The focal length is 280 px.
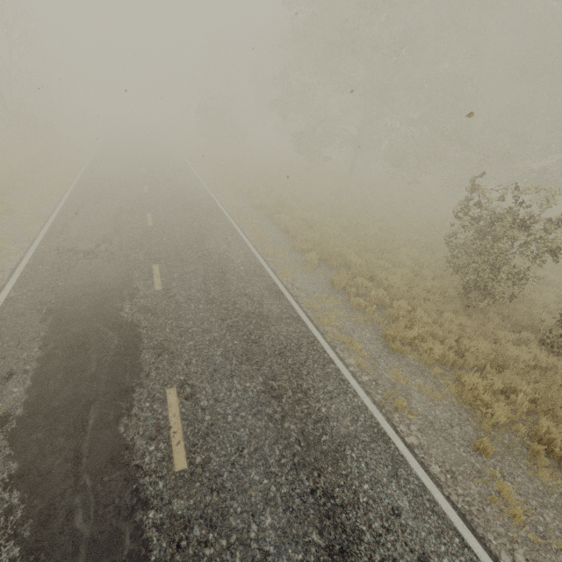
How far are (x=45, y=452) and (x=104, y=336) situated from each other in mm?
2478

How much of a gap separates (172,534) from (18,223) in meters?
13.0

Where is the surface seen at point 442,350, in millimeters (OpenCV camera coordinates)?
(3909, 1693, 6816)

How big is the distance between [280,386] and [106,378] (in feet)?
11.0

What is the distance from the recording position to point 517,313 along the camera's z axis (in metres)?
8.77

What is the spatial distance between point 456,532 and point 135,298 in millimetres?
7956

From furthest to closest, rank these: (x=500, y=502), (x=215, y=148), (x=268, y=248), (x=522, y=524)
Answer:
(x=215, y=148) → (x=268, y=248) → (x=500, y=502) → (x=522, y=524)

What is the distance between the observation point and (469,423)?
227 inches

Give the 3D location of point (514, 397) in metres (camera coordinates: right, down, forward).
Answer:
(5.25, 2.62, 6.33)

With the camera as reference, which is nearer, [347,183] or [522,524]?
[522,524]

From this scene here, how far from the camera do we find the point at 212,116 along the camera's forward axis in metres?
32.2

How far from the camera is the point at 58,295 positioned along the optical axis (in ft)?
24.1

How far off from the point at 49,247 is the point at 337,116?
26966 mm

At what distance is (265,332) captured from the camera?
706 centimetres

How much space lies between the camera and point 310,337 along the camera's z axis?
7.17m

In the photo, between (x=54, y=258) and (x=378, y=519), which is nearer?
(x=378, y=519)

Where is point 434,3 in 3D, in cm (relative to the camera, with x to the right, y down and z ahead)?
(1103, -1993, 2022)

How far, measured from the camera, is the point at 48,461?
4113mm

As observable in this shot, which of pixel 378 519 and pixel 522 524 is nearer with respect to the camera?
pixel 378 519

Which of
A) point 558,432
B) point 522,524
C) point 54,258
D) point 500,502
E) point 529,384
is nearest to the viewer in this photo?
point 522,524

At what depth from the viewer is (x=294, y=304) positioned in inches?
329

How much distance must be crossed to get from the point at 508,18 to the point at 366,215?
683 inches
